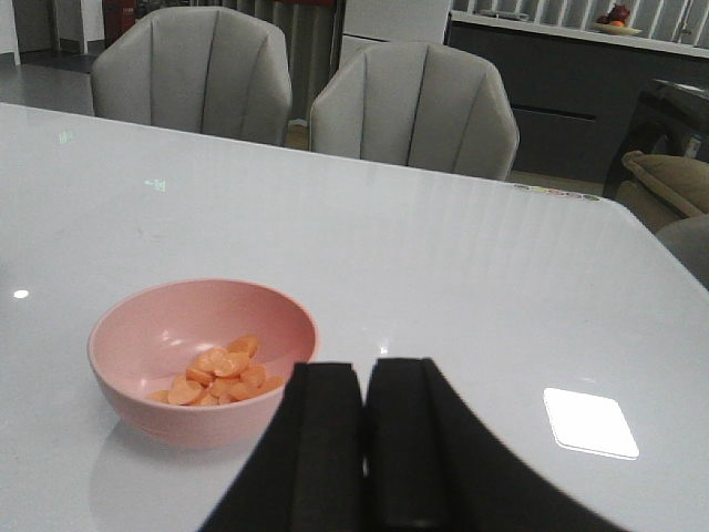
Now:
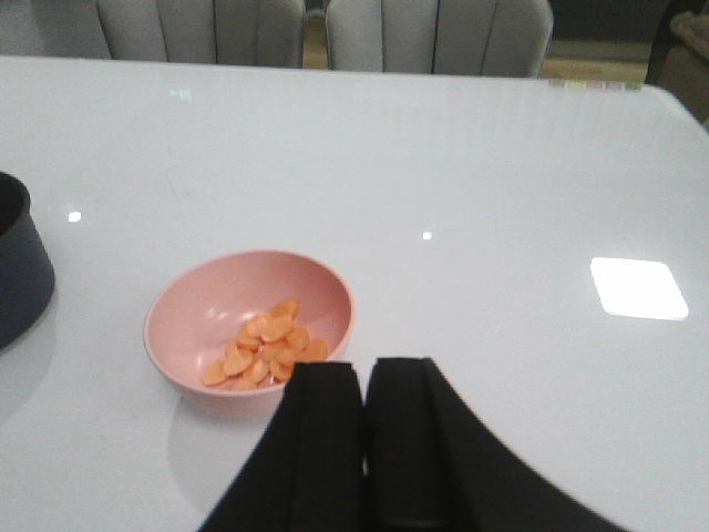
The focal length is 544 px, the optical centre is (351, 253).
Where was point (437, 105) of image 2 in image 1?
[410, 190]
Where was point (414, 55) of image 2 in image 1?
[390, 156]
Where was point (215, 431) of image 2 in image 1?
[148, 464]
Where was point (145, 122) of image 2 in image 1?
[122, 170]
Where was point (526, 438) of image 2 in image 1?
hidden
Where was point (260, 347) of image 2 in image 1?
[211, 382]
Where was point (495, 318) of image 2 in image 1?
[460, 379]
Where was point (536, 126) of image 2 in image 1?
[503, 218]
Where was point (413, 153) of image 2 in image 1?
[385, 226]
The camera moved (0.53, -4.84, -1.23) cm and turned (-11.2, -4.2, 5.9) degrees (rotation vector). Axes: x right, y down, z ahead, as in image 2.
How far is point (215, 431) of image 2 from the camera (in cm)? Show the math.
Match in image 1: (148, 464)
Lens distortion: small
With the camera's turn undone = (148, 464) rotated by (11.2, 4.2, -5.9) degrees = (218, 362)
Shift in y = 362 − 431 = -69 px
Pixels from centre = 362 − 253 = 109 px
Depth = (focal length × move down − pixels from centre × move ahead) / shift = (544 × (-4.84) − 109 × (-1.23)) / (-69) = (-2632.96 − (-134.07)) / (-69) = -2498.89 / (-69) = 36.2 cm
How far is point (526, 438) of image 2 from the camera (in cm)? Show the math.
Match in image 1: hidden, so can't triangulate
Depth ≈ 35.3 cm
